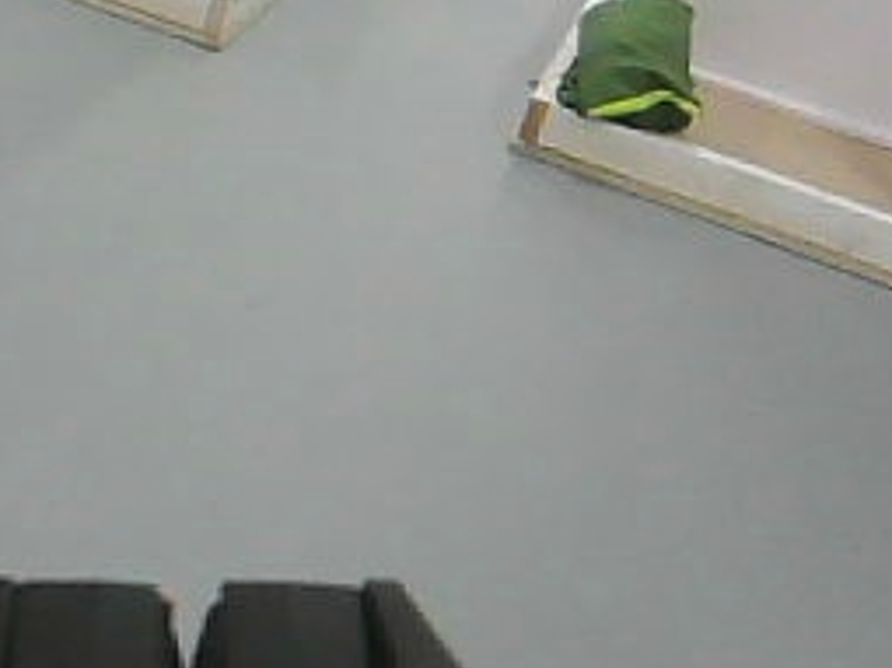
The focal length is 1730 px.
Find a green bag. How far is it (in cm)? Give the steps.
Location: (627, 75)
Endpoints: (575, 62), (687, 62)
Span in the image = 687 − 575 = 112 px
Physical span ≈ 18.2 cm
Distance = focal length × physical span / span in the image = 1730 × 18.2 / 112 = 281.1 cm
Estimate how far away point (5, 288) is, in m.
2.121
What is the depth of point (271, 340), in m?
2.152
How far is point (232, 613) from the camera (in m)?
0.110
